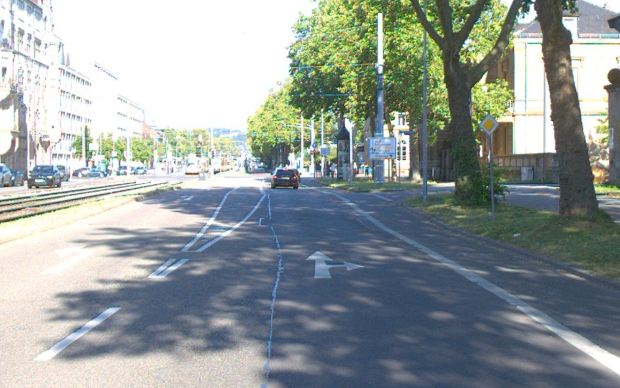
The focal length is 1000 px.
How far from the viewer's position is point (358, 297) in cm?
1228

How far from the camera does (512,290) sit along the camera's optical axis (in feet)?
44.4

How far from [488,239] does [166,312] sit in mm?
13803

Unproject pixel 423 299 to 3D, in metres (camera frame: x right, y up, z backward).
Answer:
(1.38, -1.22, -12.17)

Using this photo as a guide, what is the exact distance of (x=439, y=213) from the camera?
106 ft

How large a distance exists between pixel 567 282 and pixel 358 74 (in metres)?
53.9

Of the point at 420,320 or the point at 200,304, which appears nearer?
the point at 420,320

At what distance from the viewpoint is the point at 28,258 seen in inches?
653

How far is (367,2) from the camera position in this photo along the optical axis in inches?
2672

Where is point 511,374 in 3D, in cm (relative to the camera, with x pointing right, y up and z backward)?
(156, -134, -777)

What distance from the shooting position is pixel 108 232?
76.1ft

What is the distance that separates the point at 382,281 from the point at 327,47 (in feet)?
174

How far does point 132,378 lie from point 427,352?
8.69ft

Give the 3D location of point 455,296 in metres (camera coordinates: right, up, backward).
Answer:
(1.83, -1.22, -12.52)

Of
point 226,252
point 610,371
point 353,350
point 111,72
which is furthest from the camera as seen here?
point 111,72

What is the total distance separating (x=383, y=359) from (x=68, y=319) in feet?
11.9

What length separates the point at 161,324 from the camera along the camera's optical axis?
9935 mm

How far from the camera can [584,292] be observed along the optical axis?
13566mm

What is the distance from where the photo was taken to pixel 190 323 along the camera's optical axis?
10.0 meters

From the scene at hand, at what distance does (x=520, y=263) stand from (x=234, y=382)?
11376 mm

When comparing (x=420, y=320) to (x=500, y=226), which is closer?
(x=420, y=320)

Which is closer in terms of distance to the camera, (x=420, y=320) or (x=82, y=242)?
(x=420, y=320)

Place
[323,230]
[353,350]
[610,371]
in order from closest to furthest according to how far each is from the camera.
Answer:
1. [610,371]
2. [353,350]
3. [323,230]
